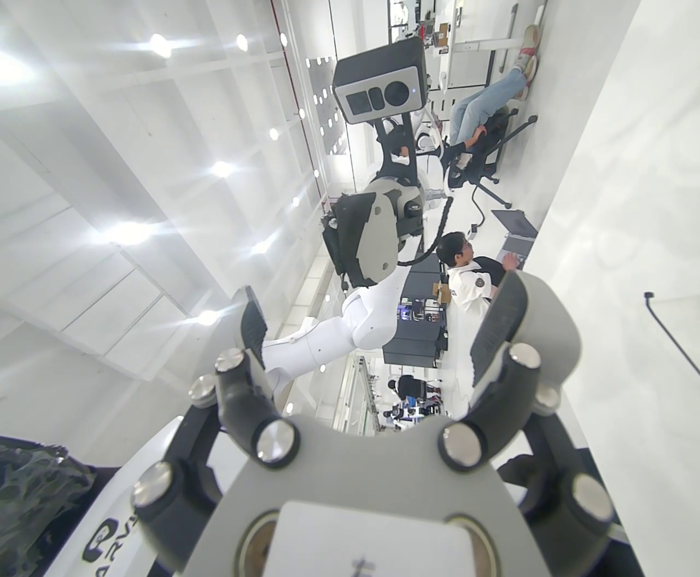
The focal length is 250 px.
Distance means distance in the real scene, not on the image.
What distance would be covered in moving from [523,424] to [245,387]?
7.7cm

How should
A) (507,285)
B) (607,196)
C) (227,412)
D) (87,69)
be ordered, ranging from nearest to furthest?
(227,412) → (507,285) → (607,196) → (87,69)

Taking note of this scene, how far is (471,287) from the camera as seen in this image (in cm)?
157.0

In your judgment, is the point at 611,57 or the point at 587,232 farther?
the point at 611,57

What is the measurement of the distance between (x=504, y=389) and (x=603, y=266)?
1.071 feet

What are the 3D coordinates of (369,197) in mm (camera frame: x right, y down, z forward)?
(-1, -45, 150)

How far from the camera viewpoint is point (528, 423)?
2.87 inches

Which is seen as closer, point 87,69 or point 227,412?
point 227,412

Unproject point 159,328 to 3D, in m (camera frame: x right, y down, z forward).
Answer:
(-3.163, 0.882, 3.652)

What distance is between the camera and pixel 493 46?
1998 millimetres

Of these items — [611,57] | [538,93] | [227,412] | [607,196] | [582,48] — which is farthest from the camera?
[538,93]

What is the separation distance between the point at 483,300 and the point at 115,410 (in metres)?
4.577

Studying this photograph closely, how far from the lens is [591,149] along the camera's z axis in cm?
31.3

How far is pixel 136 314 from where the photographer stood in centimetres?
340.0

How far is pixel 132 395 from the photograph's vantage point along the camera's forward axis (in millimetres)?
3279

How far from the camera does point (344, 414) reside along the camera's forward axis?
5.323 meters

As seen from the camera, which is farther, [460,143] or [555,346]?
[460,143]

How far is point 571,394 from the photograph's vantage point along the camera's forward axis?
330 mm

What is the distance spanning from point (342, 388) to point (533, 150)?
17.868ft

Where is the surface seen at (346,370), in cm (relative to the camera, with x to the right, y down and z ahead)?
(-56.2, 229.2, 555.2)

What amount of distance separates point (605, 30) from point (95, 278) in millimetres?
5046

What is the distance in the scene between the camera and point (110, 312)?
314.9 cm

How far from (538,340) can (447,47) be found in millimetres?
2668
